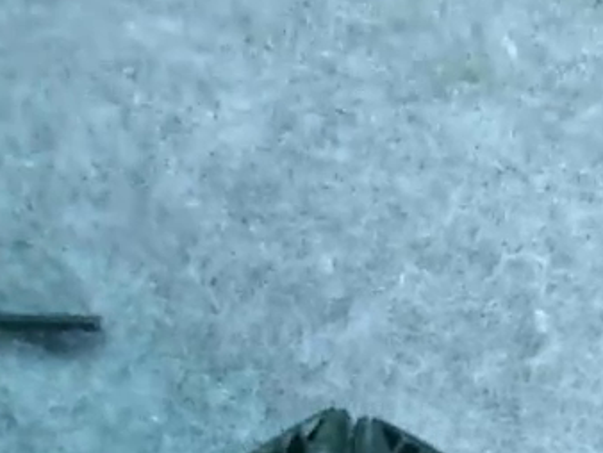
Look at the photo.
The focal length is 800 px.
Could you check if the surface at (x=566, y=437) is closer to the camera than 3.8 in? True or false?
false
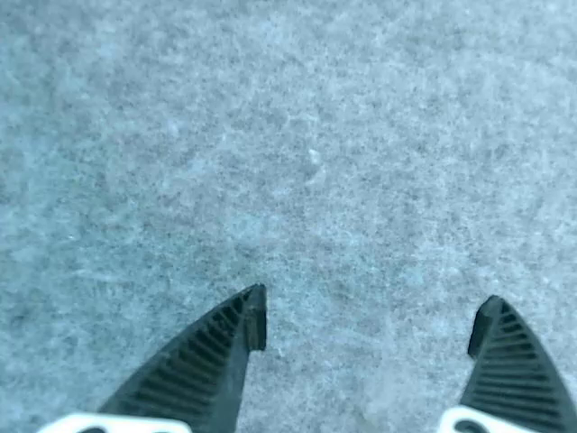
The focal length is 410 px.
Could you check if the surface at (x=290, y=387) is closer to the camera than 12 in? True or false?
true
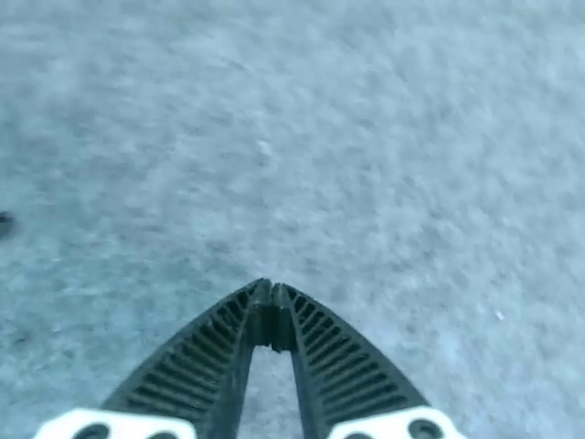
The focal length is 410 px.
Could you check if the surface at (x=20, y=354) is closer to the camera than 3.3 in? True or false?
false
